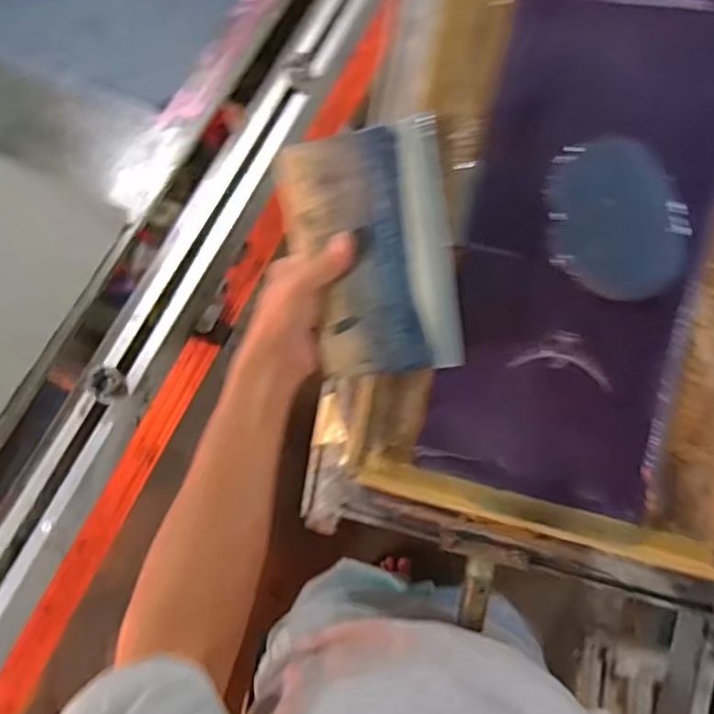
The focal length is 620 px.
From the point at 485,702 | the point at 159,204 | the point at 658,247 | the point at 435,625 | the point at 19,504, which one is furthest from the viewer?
the point at 159,204

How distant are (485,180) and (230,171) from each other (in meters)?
0.386

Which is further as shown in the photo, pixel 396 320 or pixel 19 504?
pixel 19 504

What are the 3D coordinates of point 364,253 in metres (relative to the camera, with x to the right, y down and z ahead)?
(0.006, -0.083, 0.504)

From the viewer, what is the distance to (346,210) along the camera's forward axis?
49.5cm

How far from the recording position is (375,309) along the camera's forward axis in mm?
518

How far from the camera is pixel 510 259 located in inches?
22.67

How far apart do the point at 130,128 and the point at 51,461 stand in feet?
1.632

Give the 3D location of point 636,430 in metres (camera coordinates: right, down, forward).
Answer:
(0.254, 0.067, 0.563)

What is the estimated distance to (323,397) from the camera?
61.2 cm

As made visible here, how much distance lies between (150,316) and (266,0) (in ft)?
1.715

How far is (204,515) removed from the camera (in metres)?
0.445

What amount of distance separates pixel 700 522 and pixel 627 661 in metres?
0.553

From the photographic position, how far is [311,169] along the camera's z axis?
505 millimetres

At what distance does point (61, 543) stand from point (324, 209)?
1.532ft

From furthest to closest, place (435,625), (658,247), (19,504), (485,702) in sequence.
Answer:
1. (19,504)
2. (658,247)
3. (435,625)
4. (485,702)

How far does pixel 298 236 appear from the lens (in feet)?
1.698

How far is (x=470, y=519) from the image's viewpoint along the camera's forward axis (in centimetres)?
58.7

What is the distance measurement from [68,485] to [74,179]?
0.434 m

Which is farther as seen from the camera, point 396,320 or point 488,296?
point 488,296

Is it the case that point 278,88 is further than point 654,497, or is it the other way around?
point 278,88

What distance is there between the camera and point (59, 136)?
850 millimetres

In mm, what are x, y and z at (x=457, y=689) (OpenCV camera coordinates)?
(57, 188, 348)
